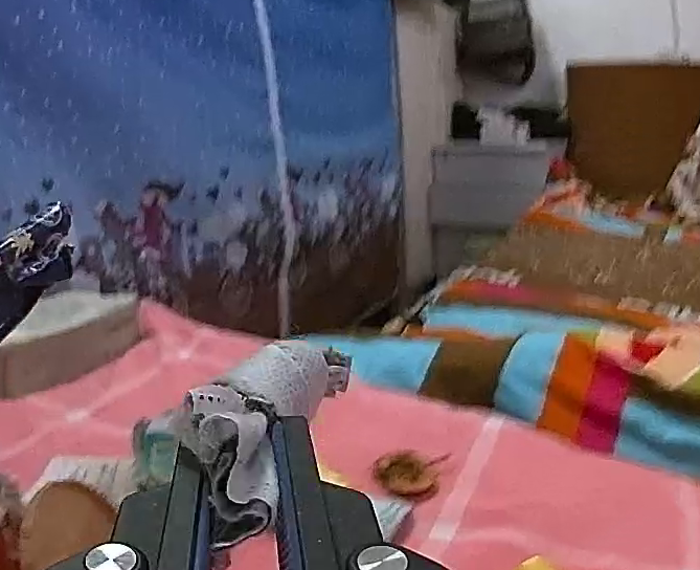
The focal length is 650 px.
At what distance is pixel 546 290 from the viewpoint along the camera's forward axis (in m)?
1.00

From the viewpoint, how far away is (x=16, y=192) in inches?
31.14

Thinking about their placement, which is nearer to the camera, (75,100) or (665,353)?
(665,353)

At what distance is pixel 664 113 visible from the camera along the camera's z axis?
6.782 ft

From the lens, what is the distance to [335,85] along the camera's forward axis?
147.9cm

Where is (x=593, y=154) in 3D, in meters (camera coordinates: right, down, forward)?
(0.906, -0.461, 2.212)

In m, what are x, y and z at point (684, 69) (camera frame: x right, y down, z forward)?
(1.243, -0.746, 2.017)

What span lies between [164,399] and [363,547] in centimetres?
28.7

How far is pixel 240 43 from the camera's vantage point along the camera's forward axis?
1157 millimetres

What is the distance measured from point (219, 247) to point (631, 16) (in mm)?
1913

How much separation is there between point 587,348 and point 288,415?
516 millimetres

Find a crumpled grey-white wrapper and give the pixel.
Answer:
(251, 408)

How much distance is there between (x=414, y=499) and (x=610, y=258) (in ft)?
3.95

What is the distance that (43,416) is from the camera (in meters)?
0.32

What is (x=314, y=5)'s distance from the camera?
1.39 metres

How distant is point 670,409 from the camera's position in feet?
1.70

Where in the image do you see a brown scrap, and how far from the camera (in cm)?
(408, 470), 27.1 cm

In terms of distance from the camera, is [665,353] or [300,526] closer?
[300,526]

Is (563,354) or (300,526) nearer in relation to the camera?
(300,526)
